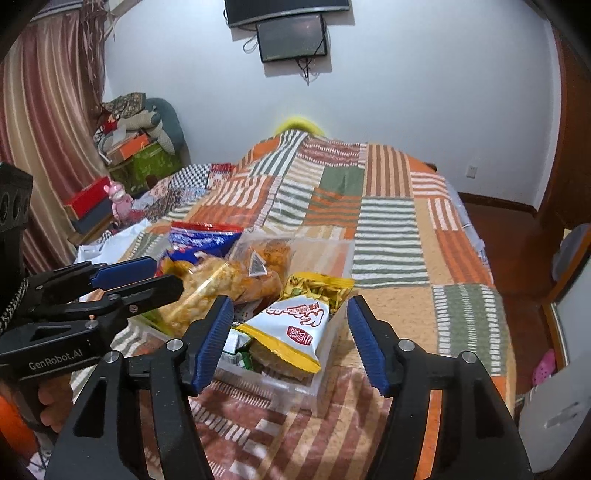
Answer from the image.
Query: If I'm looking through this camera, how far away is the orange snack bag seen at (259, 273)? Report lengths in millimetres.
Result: 192 mm
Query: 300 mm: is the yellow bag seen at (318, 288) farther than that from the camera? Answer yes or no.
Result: No
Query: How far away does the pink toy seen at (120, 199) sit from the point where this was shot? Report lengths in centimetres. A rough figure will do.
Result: 87 cm
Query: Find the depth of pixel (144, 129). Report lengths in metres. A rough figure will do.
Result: 1.28 m
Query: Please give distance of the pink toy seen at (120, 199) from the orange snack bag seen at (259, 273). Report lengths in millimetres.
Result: 1066 mm
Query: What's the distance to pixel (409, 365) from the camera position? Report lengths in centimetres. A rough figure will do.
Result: 6 cm
